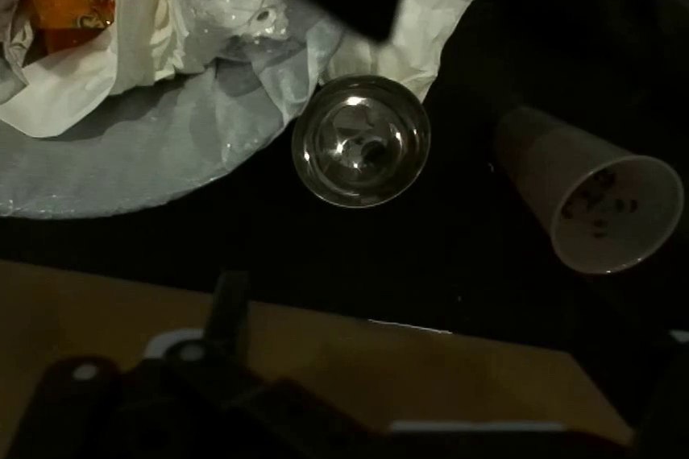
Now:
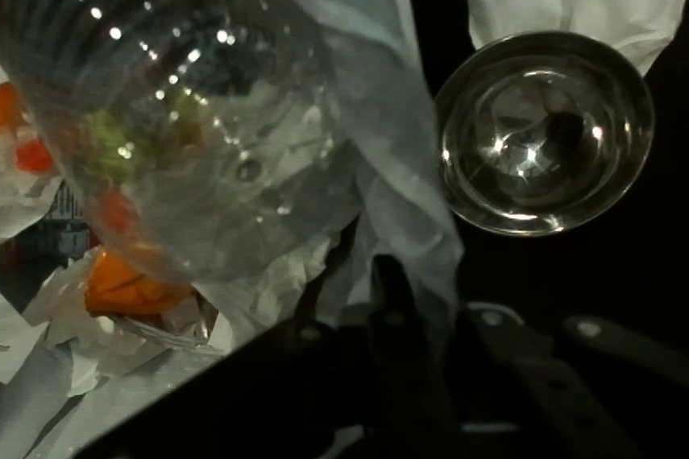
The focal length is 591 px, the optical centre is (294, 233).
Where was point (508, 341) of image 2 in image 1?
on the gripper
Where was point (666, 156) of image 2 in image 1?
[443, 150]
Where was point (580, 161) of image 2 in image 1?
[390, 155]
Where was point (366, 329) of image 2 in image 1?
on the gripper
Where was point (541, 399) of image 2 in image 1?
on the gripper
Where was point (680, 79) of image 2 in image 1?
[445, 100]
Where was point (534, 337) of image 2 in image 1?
on the gripper
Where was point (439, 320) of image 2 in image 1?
on the gripper
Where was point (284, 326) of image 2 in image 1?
on the gripper
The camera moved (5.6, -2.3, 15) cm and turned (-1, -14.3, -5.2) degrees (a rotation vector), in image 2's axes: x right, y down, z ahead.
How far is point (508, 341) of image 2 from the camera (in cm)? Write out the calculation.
In image 1: it moves with the camera, so can't triangulate
Depth by eye ~ 12.0 cm
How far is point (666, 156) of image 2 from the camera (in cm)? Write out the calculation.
In image 1: (443, 150)
Lens distortion: small
With the camera's turn undone = (443, 150) rotated by (1, 14.3, 5.2) degrees = (623, 153)
Disparity in x = 623 - 666 = -43 px
Pixels from centre = 623 - 294 = 329 px
Depth = (focal length * move right - pixels from centre * move ahead) / disparity = (591 * 5.6 - 329 * 15) / (-43) = (3309.6 - 4935) / (-43) = -1625.4 / (-43) = 37.8 cm
